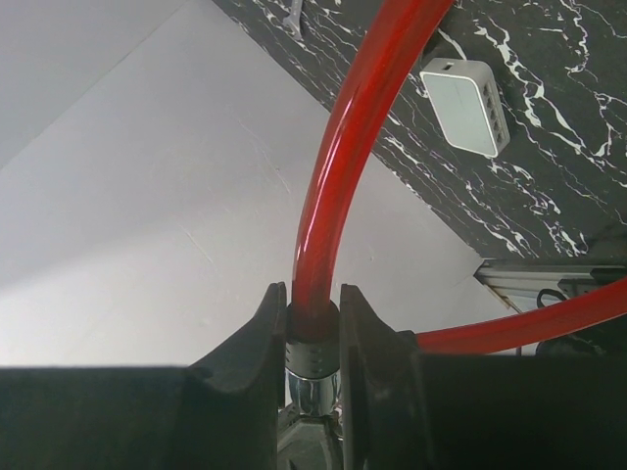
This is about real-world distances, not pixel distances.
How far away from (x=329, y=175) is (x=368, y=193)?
0.696 meters

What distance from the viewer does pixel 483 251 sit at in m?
0.712

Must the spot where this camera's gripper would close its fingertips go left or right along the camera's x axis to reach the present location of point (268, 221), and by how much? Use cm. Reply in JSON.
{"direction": "left", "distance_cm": 7.6}

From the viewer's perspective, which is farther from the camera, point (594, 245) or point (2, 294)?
point (2, 294)

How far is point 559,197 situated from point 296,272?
423mm

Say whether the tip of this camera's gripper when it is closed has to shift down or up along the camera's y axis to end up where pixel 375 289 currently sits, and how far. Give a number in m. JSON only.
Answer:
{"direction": "down", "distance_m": 0.082}

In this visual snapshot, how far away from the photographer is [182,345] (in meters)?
0.741

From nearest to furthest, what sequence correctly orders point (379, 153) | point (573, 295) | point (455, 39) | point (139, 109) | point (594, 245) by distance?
point (455, 39) → point (594, 245) → point (573, 295) → point (379, 153) → point (139, 109)

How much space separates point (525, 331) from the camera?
163 mm

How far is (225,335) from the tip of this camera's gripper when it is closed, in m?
0.640

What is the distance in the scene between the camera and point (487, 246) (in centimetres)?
68.5

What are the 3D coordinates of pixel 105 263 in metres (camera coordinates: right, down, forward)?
(-0.356, 0.049, 0.734)

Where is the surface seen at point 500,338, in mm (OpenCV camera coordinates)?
(73, 40, 162)

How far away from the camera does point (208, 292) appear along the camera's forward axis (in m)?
0.752

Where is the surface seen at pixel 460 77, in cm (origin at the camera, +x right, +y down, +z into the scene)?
(13.5, -14.4, 38.6)

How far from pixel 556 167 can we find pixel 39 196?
77.4 cm

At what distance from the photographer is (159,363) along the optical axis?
0.735 meters

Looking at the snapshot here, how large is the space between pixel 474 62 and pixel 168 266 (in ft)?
1.906

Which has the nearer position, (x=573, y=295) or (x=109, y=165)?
(x=573, y=295)

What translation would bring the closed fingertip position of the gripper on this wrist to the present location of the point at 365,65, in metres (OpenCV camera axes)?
(0.016, -0.059, -0.050)

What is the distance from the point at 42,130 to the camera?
0.735 meters

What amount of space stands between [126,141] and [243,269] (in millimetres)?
303

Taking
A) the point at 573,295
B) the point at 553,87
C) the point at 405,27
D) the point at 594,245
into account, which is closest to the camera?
the point at 405,27

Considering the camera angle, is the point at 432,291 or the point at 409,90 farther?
the point at 432,291

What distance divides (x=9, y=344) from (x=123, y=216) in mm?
277

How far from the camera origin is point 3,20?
674mm

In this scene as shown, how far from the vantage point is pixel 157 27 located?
77.0 cm
